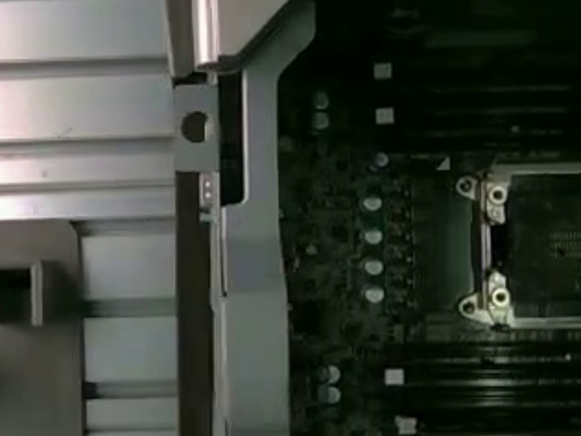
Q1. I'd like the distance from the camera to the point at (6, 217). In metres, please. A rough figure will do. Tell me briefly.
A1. The camera is 0.34 m from the point at (6, 217).

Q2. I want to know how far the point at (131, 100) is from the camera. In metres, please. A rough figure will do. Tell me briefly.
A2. It's 0.36 m away.

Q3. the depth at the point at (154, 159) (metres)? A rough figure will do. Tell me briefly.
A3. 0.36 m.

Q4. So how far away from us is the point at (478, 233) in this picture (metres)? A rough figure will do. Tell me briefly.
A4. It's about 0.35 m away.

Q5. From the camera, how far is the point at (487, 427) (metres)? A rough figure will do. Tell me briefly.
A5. Roughly 0.35 m.

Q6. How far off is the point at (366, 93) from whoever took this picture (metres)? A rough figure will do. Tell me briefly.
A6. 0.35 m or so.

